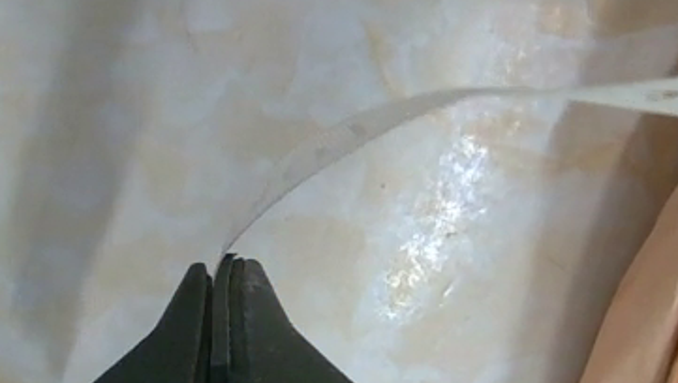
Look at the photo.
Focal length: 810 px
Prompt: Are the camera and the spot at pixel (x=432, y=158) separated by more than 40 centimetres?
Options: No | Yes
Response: No

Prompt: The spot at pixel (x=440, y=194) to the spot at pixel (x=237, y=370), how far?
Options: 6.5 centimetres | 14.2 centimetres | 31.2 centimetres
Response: 14.2 centimetres

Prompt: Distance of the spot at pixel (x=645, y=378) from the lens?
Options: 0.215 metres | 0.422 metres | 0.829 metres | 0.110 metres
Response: 0.215 metres

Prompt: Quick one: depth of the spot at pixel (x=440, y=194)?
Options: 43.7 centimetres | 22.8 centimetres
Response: 22.8 centimetres

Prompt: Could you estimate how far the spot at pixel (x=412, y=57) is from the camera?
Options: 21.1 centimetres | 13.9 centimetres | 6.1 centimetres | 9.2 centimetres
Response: 21.1 centimetres

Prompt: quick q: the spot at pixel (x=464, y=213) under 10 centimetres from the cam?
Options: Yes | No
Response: No

